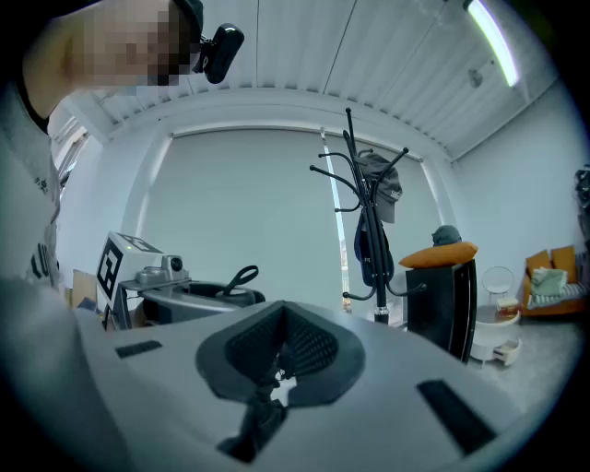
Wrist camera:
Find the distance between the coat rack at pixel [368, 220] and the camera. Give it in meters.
0.440 meters
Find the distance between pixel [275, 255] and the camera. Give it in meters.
0.981 meters
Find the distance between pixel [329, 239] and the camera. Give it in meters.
1.057 meters
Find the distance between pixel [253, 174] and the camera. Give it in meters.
1.100 meters
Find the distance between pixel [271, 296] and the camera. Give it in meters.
0.919 meters
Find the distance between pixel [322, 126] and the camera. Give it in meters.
1.308 meters
